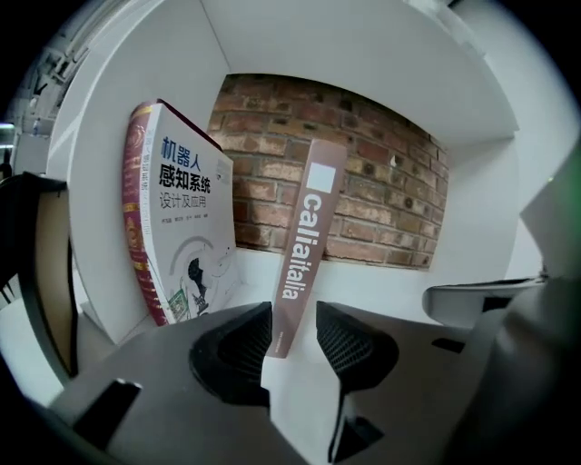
[request] Where in the image can you see the brick wall?
[reply] (371, 204)
[request] Give a pixel on a white book, and its distance along the optical axis in cm.
[reply] (182, 236), 12.7cm
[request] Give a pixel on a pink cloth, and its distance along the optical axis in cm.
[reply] This photo doesn't show any pink cloth.
